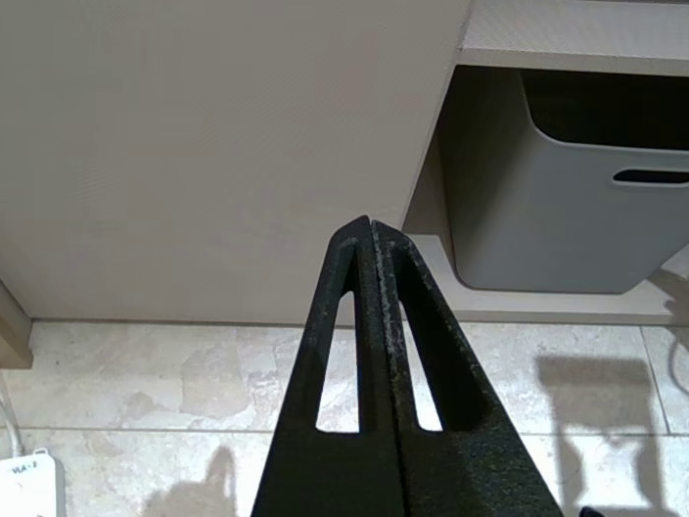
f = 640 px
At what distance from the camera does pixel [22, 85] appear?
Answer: 433 millimeters
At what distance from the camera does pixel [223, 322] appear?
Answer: 804 millimeters
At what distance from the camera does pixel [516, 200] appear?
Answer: 648 millimeters
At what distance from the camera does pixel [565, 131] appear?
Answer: 826 millimeters
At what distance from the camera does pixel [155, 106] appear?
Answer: 459 millimeters
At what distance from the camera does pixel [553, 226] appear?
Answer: 687 millimeters
